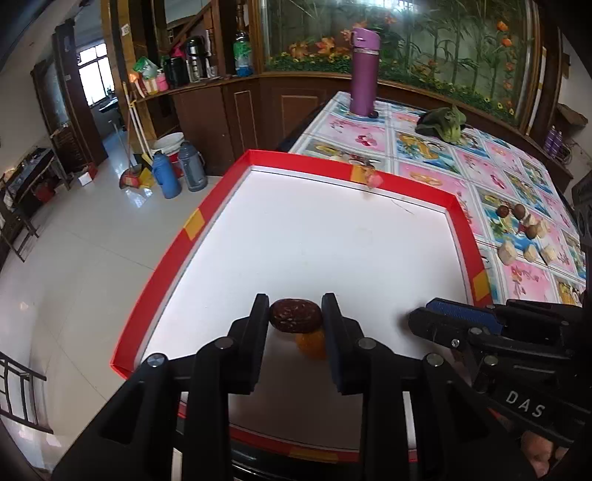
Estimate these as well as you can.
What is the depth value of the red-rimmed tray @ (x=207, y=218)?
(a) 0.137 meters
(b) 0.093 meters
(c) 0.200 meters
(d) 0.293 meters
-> c
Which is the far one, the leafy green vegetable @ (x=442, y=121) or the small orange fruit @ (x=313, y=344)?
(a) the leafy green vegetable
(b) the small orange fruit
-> a
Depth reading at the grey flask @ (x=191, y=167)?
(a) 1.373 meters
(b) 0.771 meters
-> a
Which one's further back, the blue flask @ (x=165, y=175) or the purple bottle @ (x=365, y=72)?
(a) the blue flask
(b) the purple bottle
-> a
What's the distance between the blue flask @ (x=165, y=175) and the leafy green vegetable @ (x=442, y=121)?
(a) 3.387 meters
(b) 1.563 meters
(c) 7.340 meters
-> b
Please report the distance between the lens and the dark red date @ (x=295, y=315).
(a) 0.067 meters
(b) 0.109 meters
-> b
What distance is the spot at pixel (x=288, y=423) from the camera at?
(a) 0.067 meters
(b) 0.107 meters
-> b
